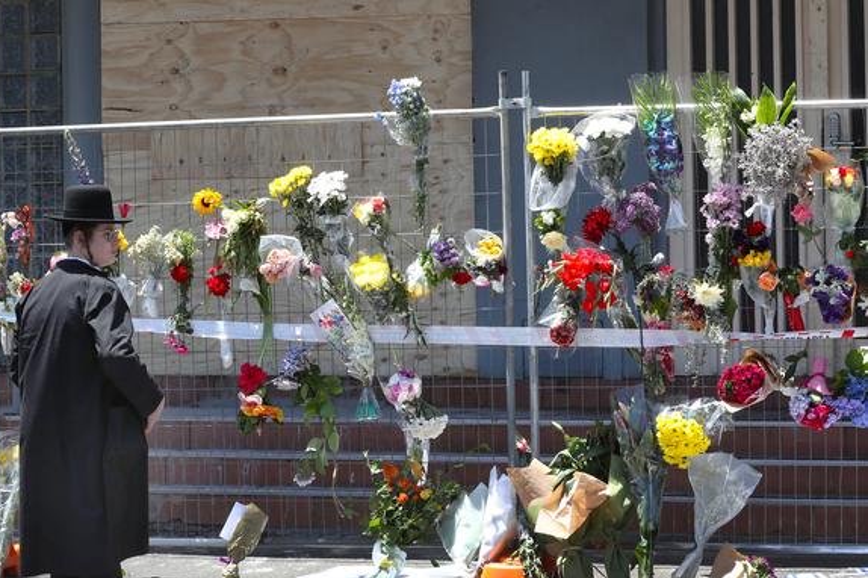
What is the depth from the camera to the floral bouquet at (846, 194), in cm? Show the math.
Opposite edges: (843, 164), (843, 234)
Actual span parallel to the image plane ≈ 32.6 cm
Span in pixels = 234 − 164 = 70 px
Focal length ≈ 3550 px
Depth = focal length × actual span / span in pixels = 3550 × 32.6 / 70 = 1653.3 cm
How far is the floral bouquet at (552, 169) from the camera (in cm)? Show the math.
Opposite edges: (552, 126), (554, 210)
Actual span parallel to the image plane ≈ 39.6 cm
Span in pixels = √((554 − 552)² + (210 − 126)²) = 84 px
Depth = focal length × actual span / span in pixels = 3550 × 39.6 / 84 = 1673.6 cm
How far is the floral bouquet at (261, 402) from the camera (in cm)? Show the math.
Opposite edges: (242, 363), (263, 425)
Actual span parallel to the image plane ≈ 33.5 cm
Span in pixels = √((263 − 242)² + (425 − 363)²) = 65 px
Depth = focal length × actual span / span in pixels = 3550 × 33.5 / 65 = 1829.6 cm
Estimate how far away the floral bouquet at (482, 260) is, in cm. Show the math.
Opposite edges: (488, 230), (494, 291)
Actual span parallel to the image plane ≈ 29.8 cm
Span in pixels = √((494 − 488)² + (291 − 230)²) = 61 px
Depth = focal length × actual span / span in pixels = 3550 × 29.8 / 61 = 1734.3 cm
